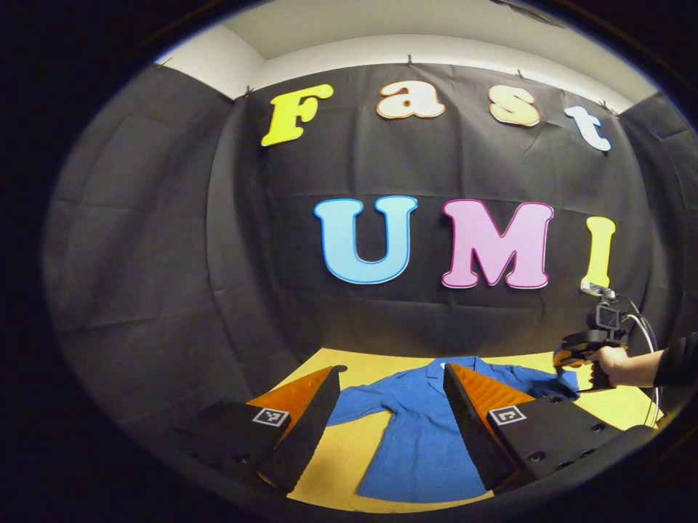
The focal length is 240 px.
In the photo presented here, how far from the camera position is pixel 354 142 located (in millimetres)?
663

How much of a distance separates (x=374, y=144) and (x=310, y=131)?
0.251 meters

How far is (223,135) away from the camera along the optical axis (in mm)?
721

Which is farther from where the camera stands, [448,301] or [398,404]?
[448,301]

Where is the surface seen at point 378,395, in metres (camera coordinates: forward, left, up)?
(0.490, -0.059, -0.380)

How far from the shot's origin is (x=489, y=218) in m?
0.568

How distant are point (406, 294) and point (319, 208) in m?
0.417

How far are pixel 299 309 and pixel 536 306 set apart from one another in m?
0.849

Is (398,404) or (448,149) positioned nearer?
(398,404)

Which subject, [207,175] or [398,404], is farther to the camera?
[207,175]

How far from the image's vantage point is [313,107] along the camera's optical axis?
26.61 inches

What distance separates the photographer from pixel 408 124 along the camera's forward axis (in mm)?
588

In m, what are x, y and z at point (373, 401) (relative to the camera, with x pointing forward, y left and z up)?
(0.470, -0.044, -0.385)

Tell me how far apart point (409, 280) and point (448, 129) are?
555 mm

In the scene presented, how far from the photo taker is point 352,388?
0.530m

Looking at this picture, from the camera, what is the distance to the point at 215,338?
675 mm

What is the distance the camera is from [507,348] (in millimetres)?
607

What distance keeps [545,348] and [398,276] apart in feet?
2.037

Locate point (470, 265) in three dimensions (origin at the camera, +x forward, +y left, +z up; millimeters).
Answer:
(622, -356, -12)

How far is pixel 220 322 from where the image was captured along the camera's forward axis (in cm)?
70.7

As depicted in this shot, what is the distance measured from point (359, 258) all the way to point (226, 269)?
1.557ft
